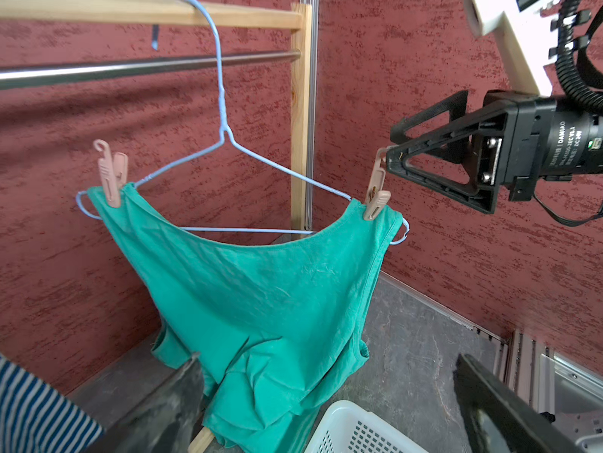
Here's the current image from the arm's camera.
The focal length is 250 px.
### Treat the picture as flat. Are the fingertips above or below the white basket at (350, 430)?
above

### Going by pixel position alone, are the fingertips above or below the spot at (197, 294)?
below

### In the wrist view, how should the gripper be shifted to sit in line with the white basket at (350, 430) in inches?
right 1.4, then down 16.0

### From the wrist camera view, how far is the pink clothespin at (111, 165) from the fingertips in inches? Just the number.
12.3

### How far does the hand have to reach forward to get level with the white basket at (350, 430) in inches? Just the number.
7.1

